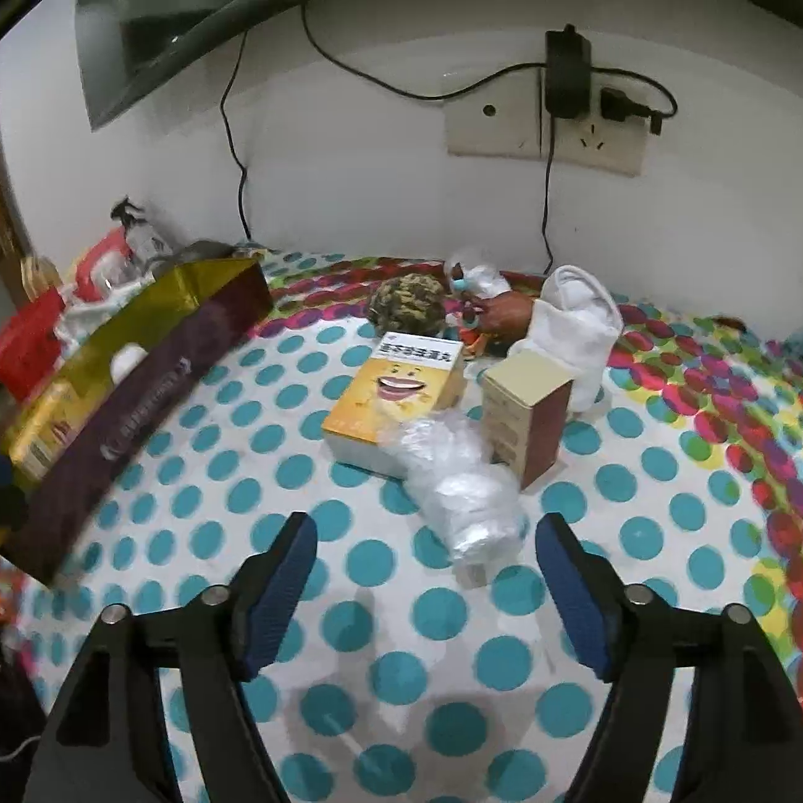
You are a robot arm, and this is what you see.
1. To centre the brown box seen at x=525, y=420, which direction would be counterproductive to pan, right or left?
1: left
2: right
1: left
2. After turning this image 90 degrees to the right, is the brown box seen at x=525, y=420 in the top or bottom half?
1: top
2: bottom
2: bottom
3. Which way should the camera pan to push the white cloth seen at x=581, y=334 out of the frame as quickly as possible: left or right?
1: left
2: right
1: left
